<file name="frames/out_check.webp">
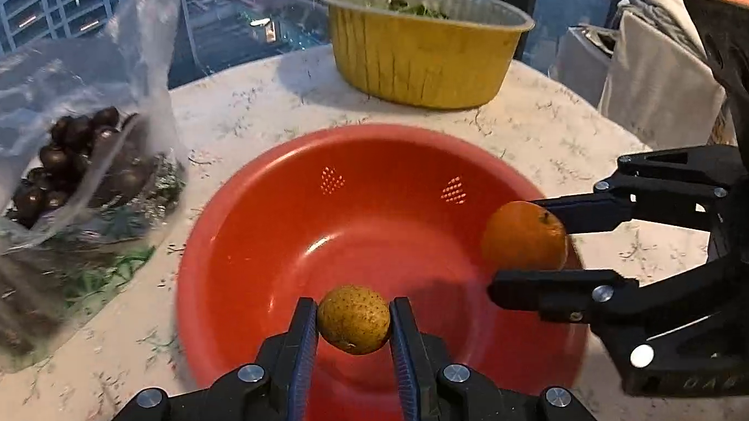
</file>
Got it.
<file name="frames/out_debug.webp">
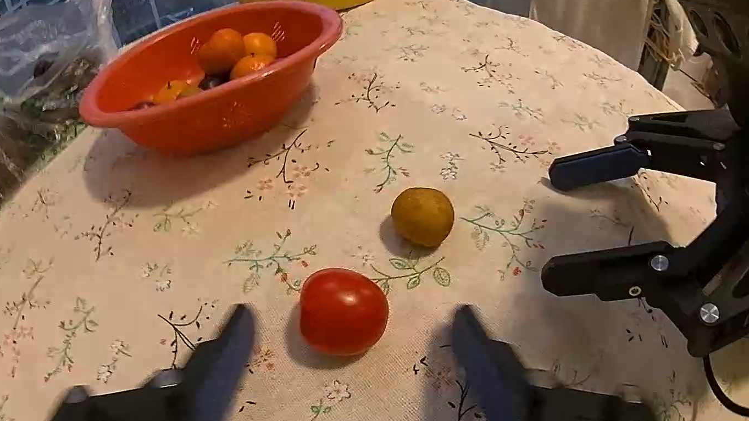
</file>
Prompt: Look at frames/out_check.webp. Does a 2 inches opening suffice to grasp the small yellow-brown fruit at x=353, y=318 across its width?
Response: Yes.

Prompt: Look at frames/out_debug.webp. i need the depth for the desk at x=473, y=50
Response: The desk at x=473, y=50 is at a depth of 11.4 inches.

